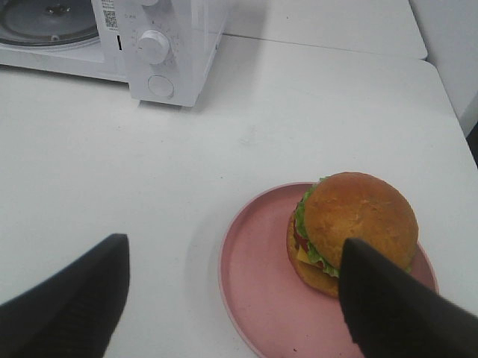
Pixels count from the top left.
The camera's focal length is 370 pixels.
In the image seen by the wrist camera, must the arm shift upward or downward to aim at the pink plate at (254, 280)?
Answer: down
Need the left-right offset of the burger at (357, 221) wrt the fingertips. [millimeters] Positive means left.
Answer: -94
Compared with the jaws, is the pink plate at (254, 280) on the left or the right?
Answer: right
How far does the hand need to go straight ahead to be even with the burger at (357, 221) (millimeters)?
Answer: 150
